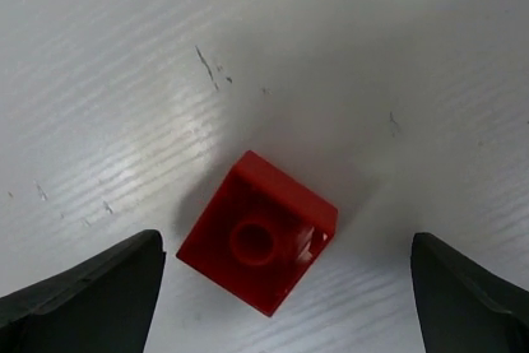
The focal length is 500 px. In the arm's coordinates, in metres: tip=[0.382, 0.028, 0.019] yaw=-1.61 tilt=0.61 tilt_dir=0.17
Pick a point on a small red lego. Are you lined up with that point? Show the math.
Small red lego: at (258, 235)
Going straight down, the gripper lands at: (284, 244)
Gap right in the image: about -0.005 m
Gap up in the image: about 0.006 m
Image right, in the arm's axes = (cos(yaw), sin(yaw)) = (cos(-1.61), sin(-1.61)) = (-0.039, -0.999)
Image up, in the arm's axes = (-sin(yaw), cos(yaw)) = (0.999, -0.039)
Move = gap right * image right + gap up * image up = -0.005 * (-0.039, -0.999) + 0.006 * (0.999, -0.039) = (0.006, 0.005) m
Goal = tip + move = (0.382, 0.028) + (0.006, 0.005) = (0.388, 0.033) m
Distance to move = sqrt(0.006^2 + 0.005^2) = 0.008 m
Lined up (within 0.02 m)? 0.008 < 0.02, so yes
